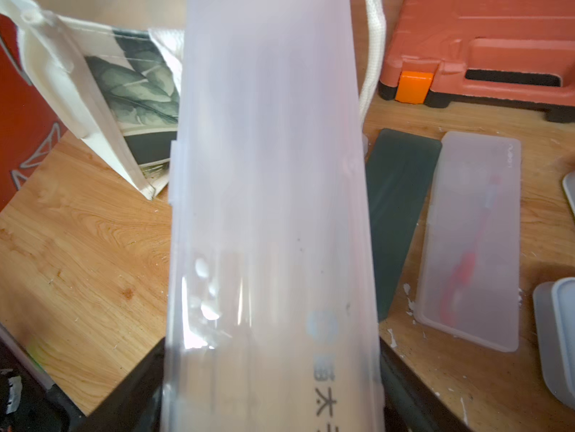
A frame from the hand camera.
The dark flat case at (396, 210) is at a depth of 0.26 meters.
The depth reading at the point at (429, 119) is 0.32 meters.
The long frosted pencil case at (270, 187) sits 0.10 meters from the camera.
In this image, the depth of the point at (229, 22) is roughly 0.10 meters.
